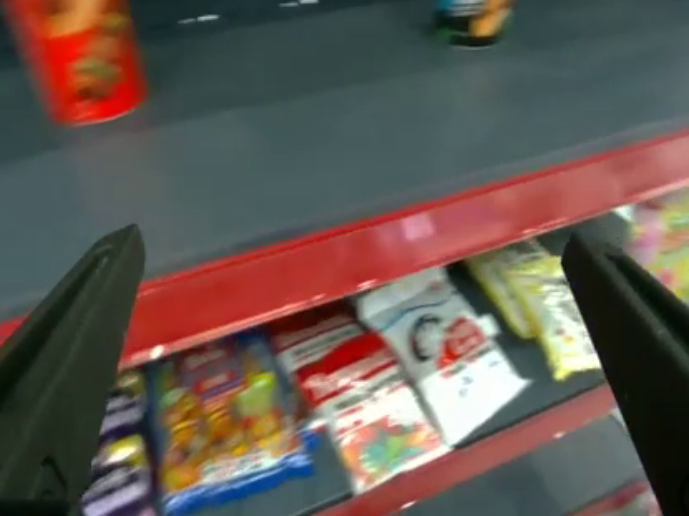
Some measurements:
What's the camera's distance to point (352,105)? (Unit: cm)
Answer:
Estimated at 39.7 centimeters.
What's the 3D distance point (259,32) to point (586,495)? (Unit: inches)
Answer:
37.1 inches
